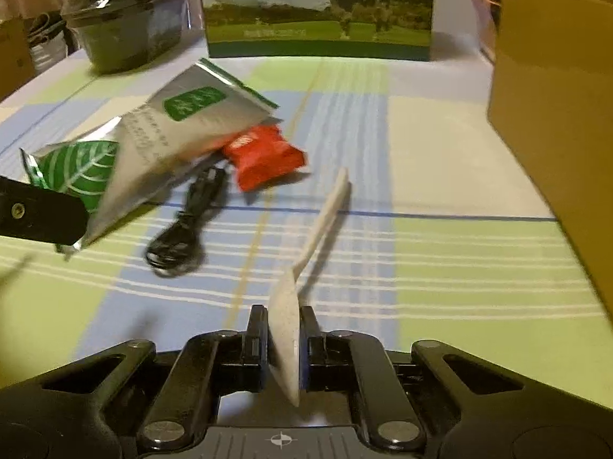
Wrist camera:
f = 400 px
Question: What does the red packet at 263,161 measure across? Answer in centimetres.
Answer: around 3.8 cm

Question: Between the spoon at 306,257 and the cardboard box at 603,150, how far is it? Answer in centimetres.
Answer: around 16.9 cm

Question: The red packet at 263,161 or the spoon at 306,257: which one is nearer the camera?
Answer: the spoon

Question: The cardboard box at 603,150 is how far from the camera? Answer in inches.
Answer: around 6.1 in

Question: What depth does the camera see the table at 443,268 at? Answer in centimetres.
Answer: around 19.2 cm

